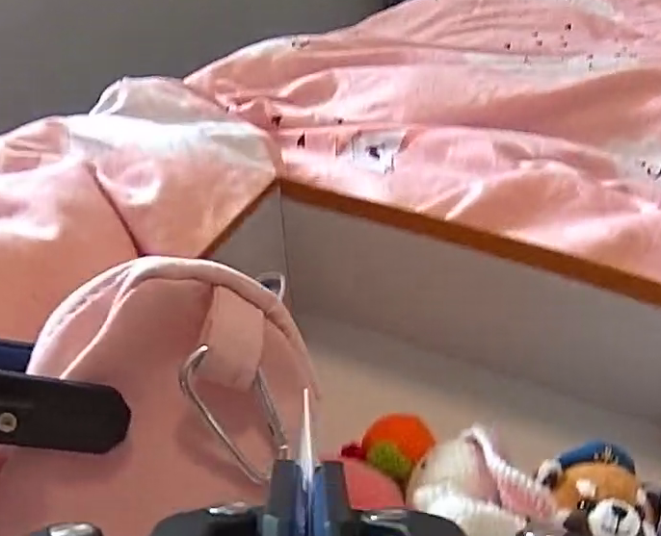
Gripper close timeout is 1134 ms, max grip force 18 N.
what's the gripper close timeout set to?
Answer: 1134 ms
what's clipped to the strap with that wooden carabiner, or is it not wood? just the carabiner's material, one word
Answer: Metal
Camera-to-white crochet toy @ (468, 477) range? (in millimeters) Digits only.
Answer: 341
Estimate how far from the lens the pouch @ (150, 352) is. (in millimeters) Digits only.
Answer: 194
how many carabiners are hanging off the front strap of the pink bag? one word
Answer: One
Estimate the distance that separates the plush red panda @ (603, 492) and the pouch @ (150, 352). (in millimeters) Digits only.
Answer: 240
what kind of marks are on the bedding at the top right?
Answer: small scattered dark marks
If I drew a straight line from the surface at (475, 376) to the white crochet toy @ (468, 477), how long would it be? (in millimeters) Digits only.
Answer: 135
